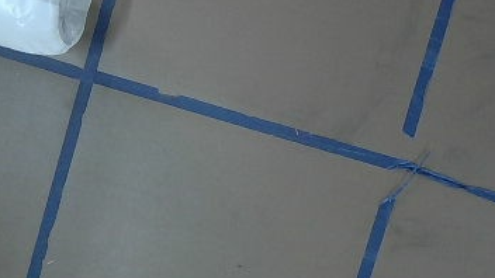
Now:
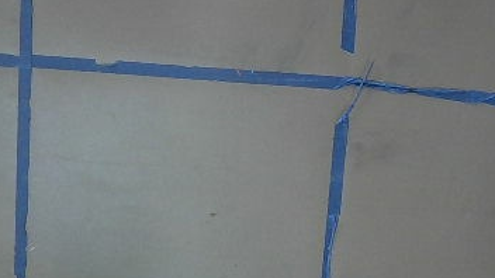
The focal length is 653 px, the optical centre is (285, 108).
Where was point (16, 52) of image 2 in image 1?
[81, 65]
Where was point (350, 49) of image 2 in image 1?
[411, 134]
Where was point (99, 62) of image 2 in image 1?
[161, 92]
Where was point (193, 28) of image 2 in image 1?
[262, 80]
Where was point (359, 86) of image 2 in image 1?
[412, 171]
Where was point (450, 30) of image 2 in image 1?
out of view
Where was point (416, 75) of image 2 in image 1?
[470, 172]
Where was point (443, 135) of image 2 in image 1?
[483, 236]
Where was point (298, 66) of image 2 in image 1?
[357, 139]
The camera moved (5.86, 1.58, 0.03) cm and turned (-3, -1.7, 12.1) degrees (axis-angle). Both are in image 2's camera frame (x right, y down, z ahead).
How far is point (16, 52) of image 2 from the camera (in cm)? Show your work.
Same point in image 1: (81, 65)
Lens distortion: small
Without the rotation = (81, 65) rotated by (3, 1.7, -12.1) degrees = (93, 73)
Parallax in x = 93 − 16 = 77 px
Pixels from centre = 93 − 285 = -192 px
Depth = (focal length × move right − pixels from centre × move ahead) ÷ parallax = (653 × 5.86 − (-192) × 0.03) ÷ 77 = (3826.58 − (-5.76)) ÷ 77 = 3832.34 ÷ 77 = 49.8 cm
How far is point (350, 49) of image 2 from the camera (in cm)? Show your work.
Same point in image 1: (411, 134)
Lens distortion: small
Without the rotation = (411, 134) rotated by (3, 1.7, -12.1) degrees = (430, 71)
Parallax in x = 430 − 350 = 80 px
Pixels from centre = 430 − 285 = 145 px
Depth = (focal length × move right − pixels from centre × move ahead) ÷ parallax = (653 × 5.86 − 145 × 0.03) ÷ 80 = (3826.58 − 4.35) ÷ 80 = 3822.23 ÷ 80 = 47.8 cm
